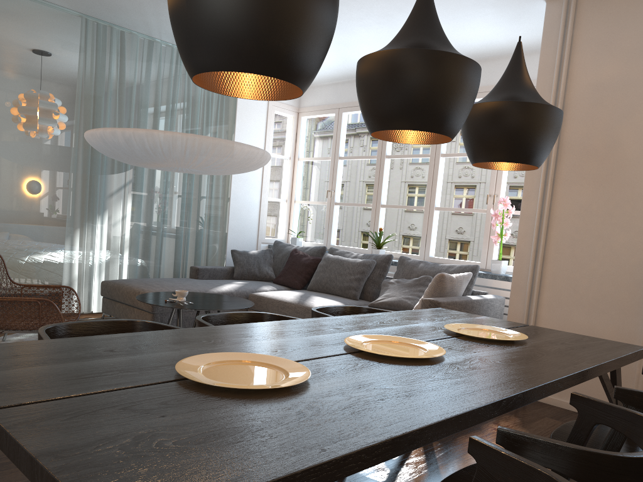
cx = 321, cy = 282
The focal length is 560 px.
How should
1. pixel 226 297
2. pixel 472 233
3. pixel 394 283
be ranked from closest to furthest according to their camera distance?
pixel 226 297
pixel 394 283
pixel 472 233

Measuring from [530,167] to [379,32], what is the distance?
2892 mm

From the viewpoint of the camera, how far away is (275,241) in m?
6.42

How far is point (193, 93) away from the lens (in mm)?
5856

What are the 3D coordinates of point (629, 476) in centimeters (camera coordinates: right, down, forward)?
(65, 41, 116)

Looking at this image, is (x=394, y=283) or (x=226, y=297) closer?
(x=226, y=297)

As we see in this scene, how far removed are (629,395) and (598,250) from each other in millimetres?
2170

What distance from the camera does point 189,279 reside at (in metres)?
5.61

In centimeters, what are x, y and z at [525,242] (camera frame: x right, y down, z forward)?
(146, -29, 398)

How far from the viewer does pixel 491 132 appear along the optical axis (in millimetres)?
2218

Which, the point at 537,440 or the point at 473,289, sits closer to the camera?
the point at 537,440

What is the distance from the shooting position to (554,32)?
3.82m

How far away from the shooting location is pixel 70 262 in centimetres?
518

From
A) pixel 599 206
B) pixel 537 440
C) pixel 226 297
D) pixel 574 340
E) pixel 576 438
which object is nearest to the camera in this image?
pixel 537 440

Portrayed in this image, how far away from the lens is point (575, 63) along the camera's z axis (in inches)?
147

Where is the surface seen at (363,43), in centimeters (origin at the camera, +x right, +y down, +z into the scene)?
(38, -220, 510)

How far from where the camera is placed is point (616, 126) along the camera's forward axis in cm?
356

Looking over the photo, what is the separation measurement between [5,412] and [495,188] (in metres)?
4.78

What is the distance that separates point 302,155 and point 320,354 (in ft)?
141

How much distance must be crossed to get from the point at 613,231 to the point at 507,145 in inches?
70.5

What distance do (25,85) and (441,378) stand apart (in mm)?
4644

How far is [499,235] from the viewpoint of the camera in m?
5.01

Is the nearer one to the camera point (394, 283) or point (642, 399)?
point (642, 399)
